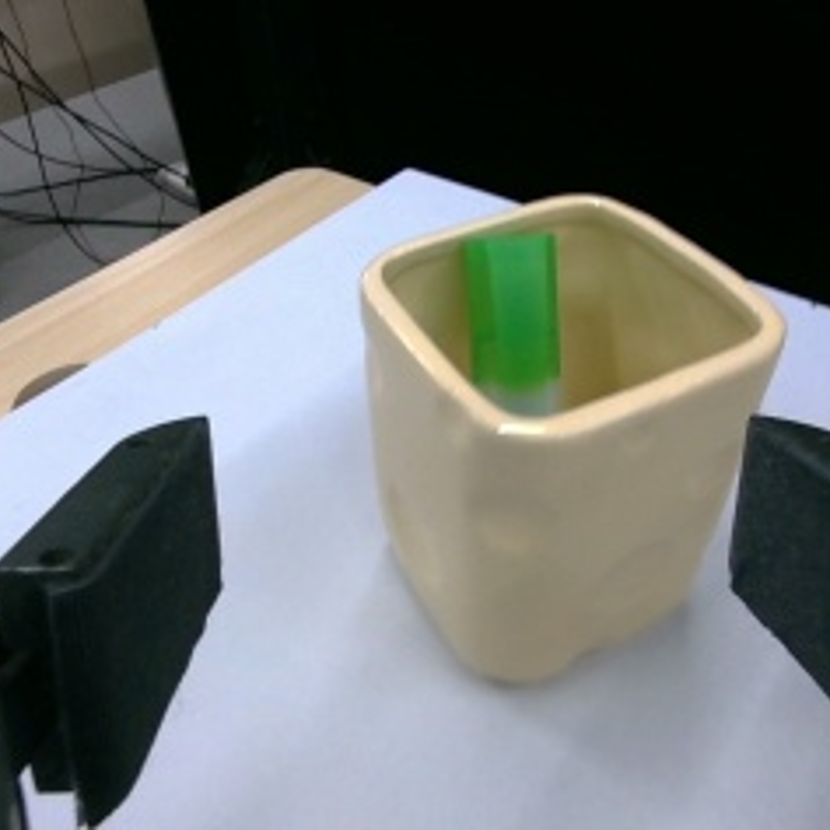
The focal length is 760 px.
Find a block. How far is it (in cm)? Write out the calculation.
Location: (513, 313)
Endpoints: (469, 327), (560, 321)
Span in the image = √((560 - 469)² + (327 - 321)²) = 91 px
Real span ≈ 2.4 cm
Distance = focal length × real span / span in the image = 760 × 2.4 / 91 = 20.0 cm
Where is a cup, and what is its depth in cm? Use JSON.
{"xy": [565, 460], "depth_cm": 16.0}
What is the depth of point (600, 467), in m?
0.165
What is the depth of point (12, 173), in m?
2.054
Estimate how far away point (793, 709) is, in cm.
22.6
